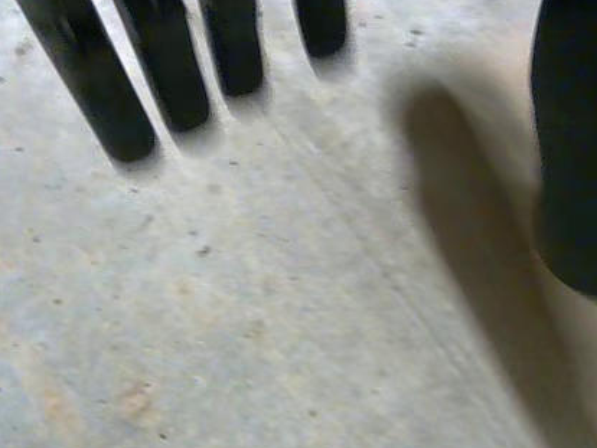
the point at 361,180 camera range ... 54.4 cm
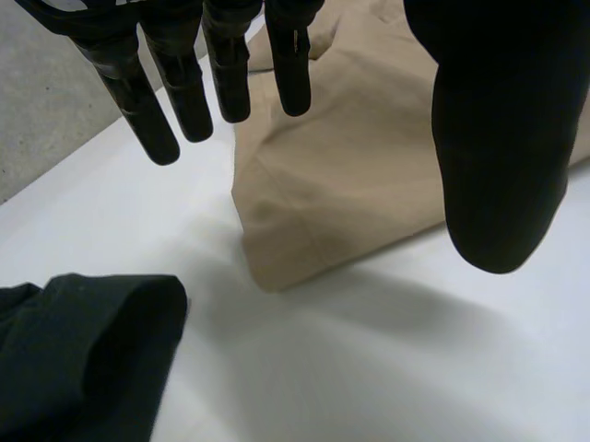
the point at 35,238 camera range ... 36.5 cm
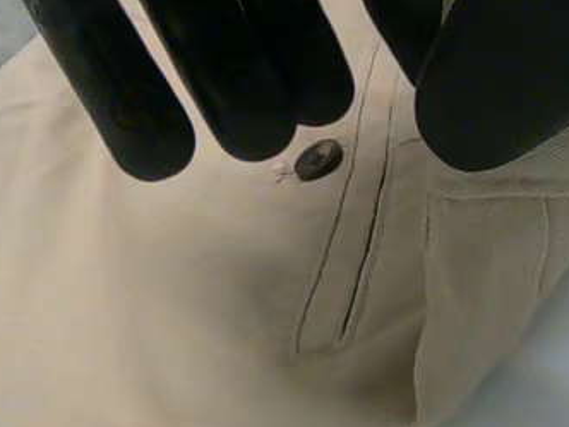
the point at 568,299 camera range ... 14.8 cm
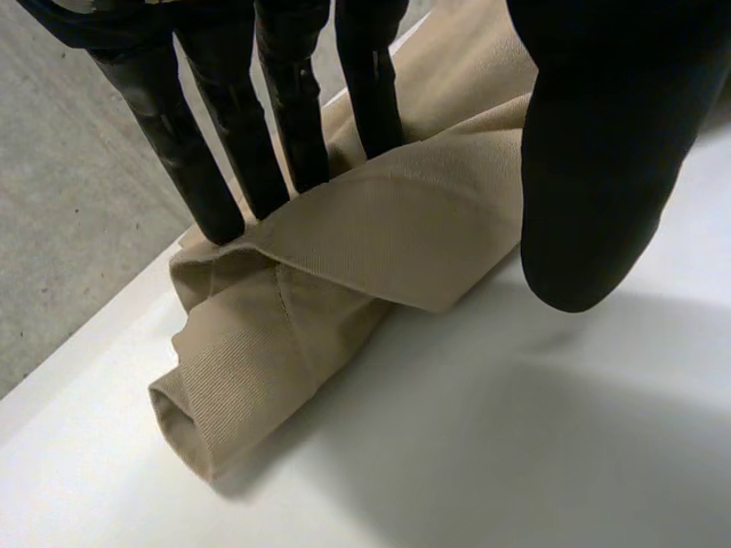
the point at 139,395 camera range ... 24.5 cm
